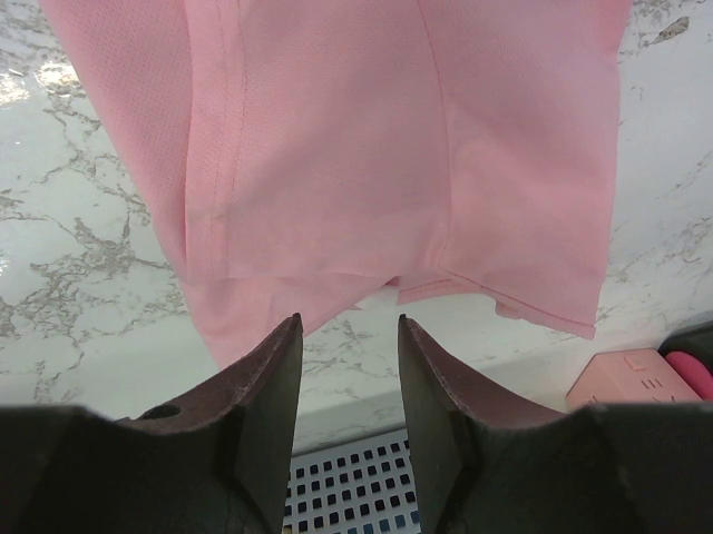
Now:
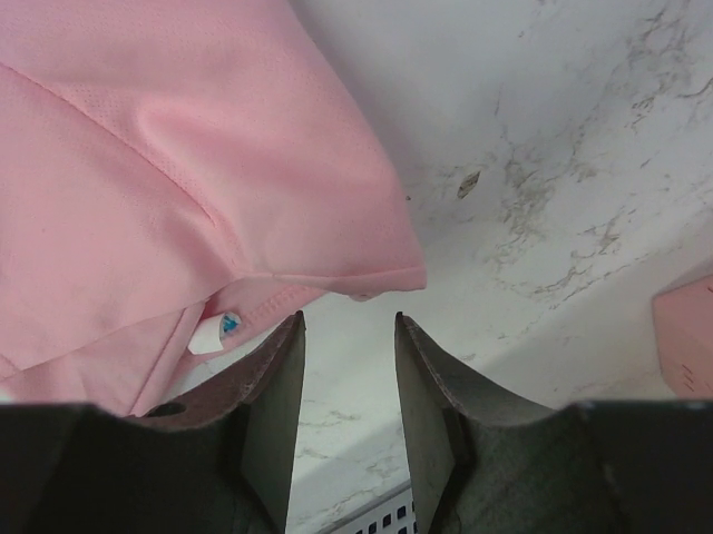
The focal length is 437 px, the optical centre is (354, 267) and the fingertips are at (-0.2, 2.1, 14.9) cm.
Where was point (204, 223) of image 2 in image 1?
[441, 224]
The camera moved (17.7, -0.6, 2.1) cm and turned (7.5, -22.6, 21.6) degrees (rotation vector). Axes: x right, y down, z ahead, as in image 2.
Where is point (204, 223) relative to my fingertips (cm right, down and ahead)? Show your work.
Same point in image 1: (441, 224)
Lens distortion: small
With the camera's turn undone = (441, 224) rotated by (-7.5, 22.6, -21.6) degrees = (624, 209)
Disparity in x = 624 − 204 = 420 px
Pixels from centre = 624 − 354 = 270 px
Depth = (focal length × move right − pixels from centre × move ahead) / disparity = (437 × 17.7 − 270 × 2.1) / 420 = (7734.9 − 567) / 420 = 7167.9 / 420 = 17.1 cm
Right of the camera = (x − centre x) × depth / focal length = (204 − 354) × 17.1 / 437 = -5.9 cm
Down from the camera = (y − centre y) × depth / focal length = (223 − 267) × 17.1 / 437 = -1.7 cm
From the fingertips = (right, down, depth) − fingertips = (-5.9, -1.7, 17.1) − (-0.2, 2.1, 14.9) = (-5.7, -3.8, 2.2) cm
Between the fingers? no
